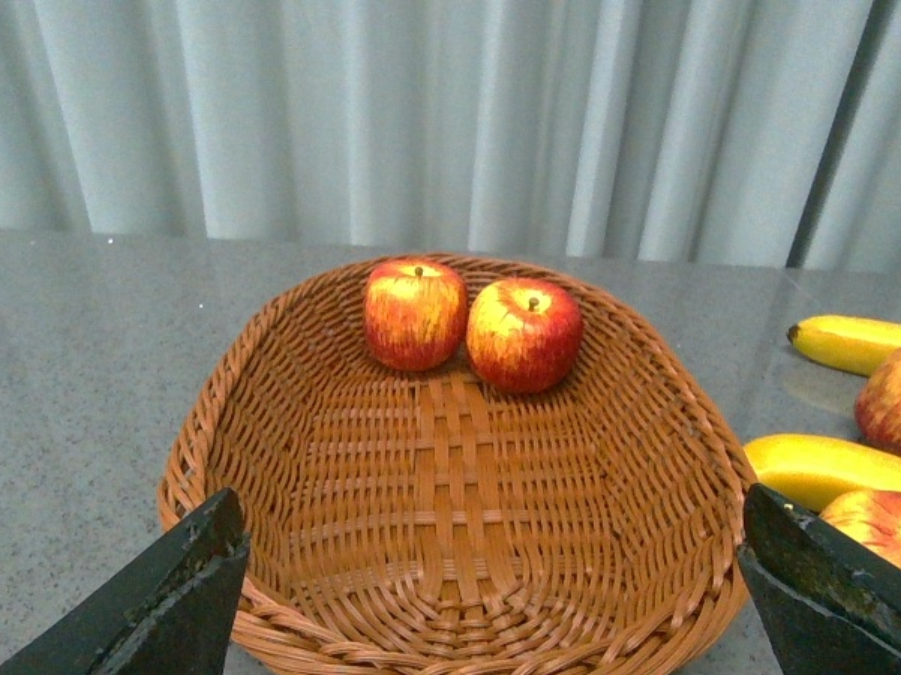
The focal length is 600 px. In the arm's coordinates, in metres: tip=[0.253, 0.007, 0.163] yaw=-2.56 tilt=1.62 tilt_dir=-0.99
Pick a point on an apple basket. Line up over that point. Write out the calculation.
Apple basket: pixel (699, 449)
Where the gripper would land: below the image
Gap right in the image ≈ 0.113 m
Gap up in the image ≈ 0.134 m
Image right, in the arm's axes = (cos(yaw), sin(yaw)) = (cos(-2.56), sin(-2.56)) = (-0.836, -0.549)
Image up, in the arm's axes = (-sin(yaw), cos(yaw)) = (0.549, -0.836)
Move = gap right * image right + gap up * image up = 0.113 * (-0.836, -0.549) + 0.134 * (0.549, -0.836) = (-0.021, -0.174) m
Target = tip + move = (0.253, 0.007) + (-0.021, -0.174) = (0.232, -0.167) m
Length of the move = sqrt((-0.021)^2 + (-0.174)^2) = 0.175 m
Lined up before the move (within 0.02 m)? 0.175 >= 0.02, so no
